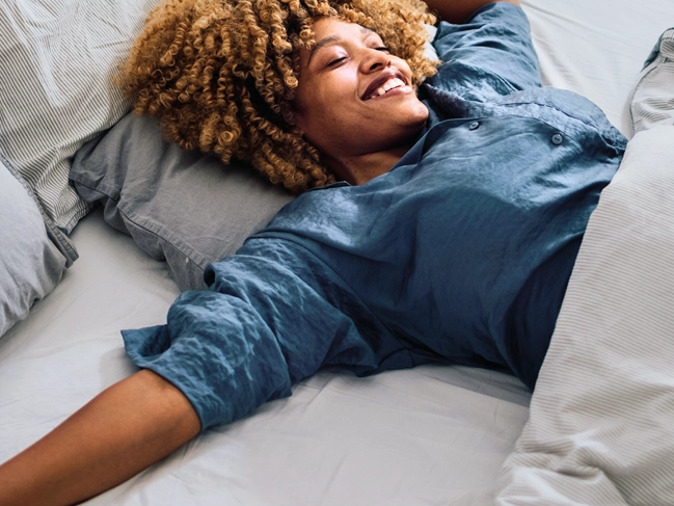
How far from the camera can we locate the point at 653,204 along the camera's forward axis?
1061 mm

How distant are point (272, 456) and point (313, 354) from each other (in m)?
0.14

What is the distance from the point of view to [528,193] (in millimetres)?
1129

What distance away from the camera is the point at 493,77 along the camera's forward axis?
1.47 meters

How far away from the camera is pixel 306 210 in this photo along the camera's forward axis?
3.98 feet

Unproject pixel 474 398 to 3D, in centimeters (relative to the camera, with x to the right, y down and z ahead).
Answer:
(16, 17, 111)

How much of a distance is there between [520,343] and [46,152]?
27.4 inches

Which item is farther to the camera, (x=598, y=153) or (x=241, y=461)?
(x=598, y=153)

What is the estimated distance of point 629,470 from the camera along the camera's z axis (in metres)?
0.90

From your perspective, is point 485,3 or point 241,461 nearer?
point 241,461

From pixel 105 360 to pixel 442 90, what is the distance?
64 cm

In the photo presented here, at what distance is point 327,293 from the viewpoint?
1.14 m

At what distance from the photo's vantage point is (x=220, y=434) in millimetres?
1030

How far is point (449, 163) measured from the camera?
3.85 feet

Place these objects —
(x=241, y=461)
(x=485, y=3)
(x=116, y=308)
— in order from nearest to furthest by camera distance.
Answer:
1. (x=241, y=461)
2. (x=116, y=308)
3. (x=485, y=3)

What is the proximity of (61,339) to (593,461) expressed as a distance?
2.12 ft

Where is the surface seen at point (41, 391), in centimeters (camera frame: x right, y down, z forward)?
(-35, 16, 106)

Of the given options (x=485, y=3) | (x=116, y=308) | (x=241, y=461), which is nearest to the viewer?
(x=241, y=461)

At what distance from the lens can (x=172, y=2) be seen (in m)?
1.41

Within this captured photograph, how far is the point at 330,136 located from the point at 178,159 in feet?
0.75

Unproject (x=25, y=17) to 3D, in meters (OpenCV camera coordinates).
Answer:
(-0.44, -0.34, 1.27)

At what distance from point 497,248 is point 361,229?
0.57 ft
